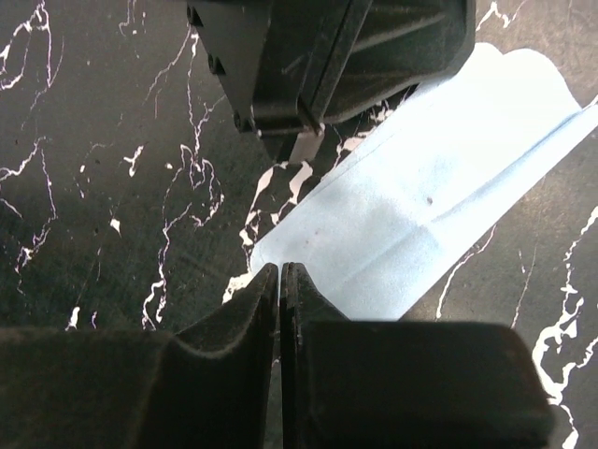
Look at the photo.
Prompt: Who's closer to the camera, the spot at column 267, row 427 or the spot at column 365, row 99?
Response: The spot at column 365, row 99.

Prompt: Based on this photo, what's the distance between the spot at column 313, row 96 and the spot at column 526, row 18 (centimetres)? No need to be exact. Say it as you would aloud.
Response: Eleven centimetres.

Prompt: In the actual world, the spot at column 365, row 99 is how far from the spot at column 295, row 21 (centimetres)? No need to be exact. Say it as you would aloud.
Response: Six centimetres.

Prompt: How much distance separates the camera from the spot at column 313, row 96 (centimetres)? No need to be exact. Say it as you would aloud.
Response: Eight centimetres.

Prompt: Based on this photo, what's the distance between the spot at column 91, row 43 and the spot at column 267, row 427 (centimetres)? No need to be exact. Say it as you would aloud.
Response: Twenty-one centimetres.

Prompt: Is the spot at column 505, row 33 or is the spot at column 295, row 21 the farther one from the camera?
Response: The spot at column 505, row 33.

